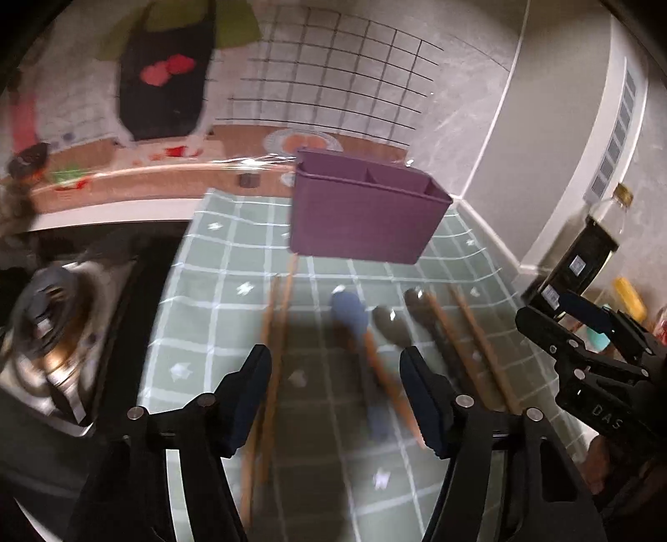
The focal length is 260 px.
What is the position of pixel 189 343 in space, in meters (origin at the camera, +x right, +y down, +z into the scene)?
(-0.123, 0.052, 0.188)

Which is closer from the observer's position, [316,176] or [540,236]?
[316,176]

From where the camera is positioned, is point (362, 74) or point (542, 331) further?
point (362, 74)

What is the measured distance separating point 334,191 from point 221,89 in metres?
0.230

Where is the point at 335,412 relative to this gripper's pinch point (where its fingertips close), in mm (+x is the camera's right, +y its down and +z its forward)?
(1, 67, 52)

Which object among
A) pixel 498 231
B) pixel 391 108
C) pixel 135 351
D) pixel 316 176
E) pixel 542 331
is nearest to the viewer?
pixel 542 331

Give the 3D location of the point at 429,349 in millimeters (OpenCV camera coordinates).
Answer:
(97, 69, 244)

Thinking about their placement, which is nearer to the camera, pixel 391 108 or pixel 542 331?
pixel 542 331

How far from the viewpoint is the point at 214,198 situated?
12.90 inches

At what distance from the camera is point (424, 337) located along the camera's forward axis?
0.253 m

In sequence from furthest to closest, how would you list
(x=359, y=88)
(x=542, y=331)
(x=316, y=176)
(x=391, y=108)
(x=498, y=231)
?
(x=498, y=231), (x=391, y=108), (x=359, y=88), (x=316, y=176), (x=542, y=331)

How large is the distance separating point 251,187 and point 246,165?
0.118 ft

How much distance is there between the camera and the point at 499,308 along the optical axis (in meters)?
0.309

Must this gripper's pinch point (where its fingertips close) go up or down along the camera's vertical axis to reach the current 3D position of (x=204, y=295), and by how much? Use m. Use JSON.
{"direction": "up", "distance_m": 0.021}

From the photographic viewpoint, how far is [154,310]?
0.199m

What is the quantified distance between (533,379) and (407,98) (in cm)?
42.5

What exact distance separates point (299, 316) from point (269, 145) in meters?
0.256

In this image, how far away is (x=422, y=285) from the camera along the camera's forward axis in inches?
12.26

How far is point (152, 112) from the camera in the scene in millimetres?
239

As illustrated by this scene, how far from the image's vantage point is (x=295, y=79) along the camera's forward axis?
0.264 m

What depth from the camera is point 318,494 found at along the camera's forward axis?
0.431 feet

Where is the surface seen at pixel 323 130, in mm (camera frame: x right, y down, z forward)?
(-17, -220, 327)

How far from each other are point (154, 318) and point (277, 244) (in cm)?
17.1

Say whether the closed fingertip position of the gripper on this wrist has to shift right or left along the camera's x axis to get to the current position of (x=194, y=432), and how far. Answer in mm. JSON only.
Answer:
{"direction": "left", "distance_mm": 40}

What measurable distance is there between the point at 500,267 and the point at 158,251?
1.558 feet

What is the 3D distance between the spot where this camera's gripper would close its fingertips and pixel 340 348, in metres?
0.099

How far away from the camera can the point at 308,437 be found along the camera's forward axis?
163 mm
